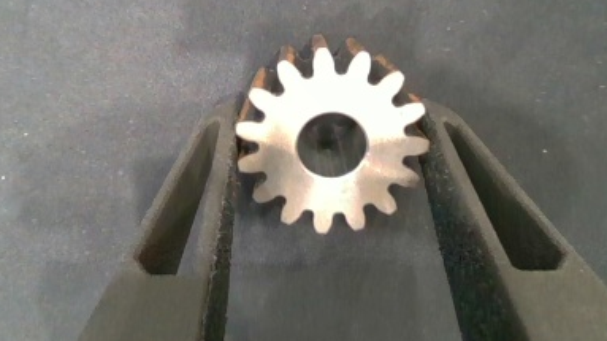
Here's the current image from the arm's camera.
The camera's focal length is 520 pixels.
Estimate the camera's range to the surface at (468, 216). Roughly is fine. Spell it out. Three inches
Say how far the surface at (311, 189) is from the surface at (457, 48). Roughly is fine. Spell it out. Two inches
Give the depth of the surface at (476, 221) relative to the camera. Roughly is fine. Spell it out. Three inches
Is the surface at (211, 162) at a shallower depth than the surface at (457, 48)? Yep
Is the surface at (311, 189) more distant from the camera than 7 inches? Nope
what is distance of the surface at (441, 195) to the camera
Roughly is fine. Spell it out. Four inches
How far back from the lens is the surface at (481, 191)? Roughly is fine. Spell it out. Four inches
